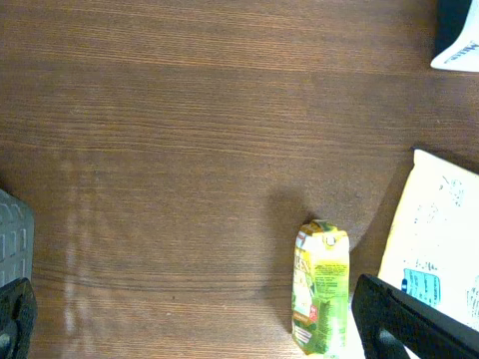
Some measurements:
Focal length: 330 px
What move in the plane at right angles to the fingers makes the tool tip face the white barcode scanner at (476, 29) head-on? Right 28.4 centimeters / up 6.6 centimeters
In this image, how far are the gripper's fingertips from the yellow packet at (320, 270)? 26.8 centimeters
How far does the hand need to go straight ahead to be even with the white barcode scanner at (476, 29)? 29.1 centimeters
